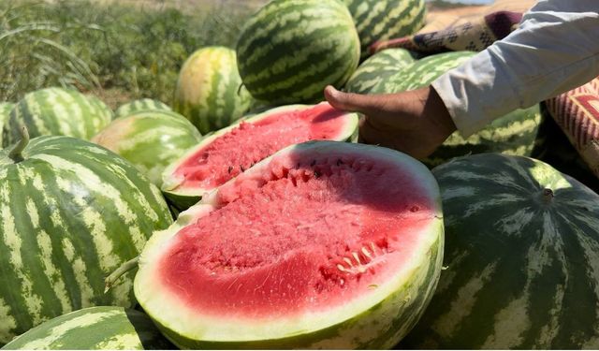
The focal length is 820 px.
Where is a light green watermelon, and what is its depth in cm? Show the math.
Location: (481, 141)
Opposite edges: (384, 51), (530, 153)
Size in pixels = sqrt((530 - 384)^2 + (153 - 51)^2) = 178 px
Real size: about 27.1 cm
Distance from the camera = focal length * real size / size in pixels = 820 * 27.1 / 178 = 124.8 cm
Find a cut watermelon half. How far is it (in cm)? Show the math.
Location: (252, 147)
Opposite edges: (162, 186), (355, 113)
Size in pixels = sqrt((355 - 162)^2 + (186 - 113)^2) = 206 px
Real size: about 30.5 cm
Distance from the camera = focal length * real size / size in pixels = 820 * 30.5 / 206 = 121.4 cm
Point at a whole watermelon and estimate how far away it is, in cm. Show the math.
Location: (150, 139)
Opposite edges: (92, 139), (200, 138)
Size in pixels = sqrt((200 - 92)^2 + (139 - 138)^2) = 108 px
Real size: about 18.3 cm
Distance from the camera = focal length * real size / size in pixels = 820 * 18.3 / 108 = 138.9 cm
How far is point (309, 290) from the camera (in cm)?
85.5
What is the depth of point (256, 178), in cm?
99.5
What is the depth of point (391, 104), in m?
1.116
